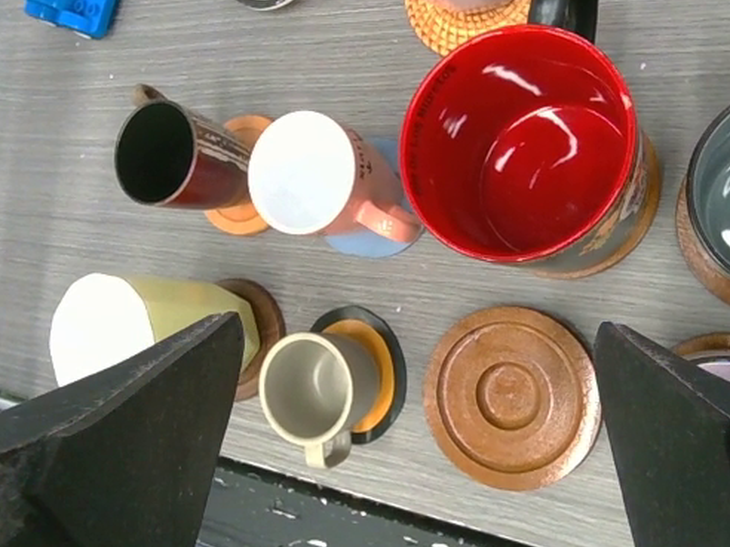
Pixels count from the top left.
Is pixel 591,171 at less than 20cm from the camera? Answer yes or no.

No

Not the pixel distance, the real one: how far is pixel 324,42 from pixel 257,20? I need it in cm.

6.6cm

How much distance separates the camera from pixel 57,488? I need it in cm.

8.2cm

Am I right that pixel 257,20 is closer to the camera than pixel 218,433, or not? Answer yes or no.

No

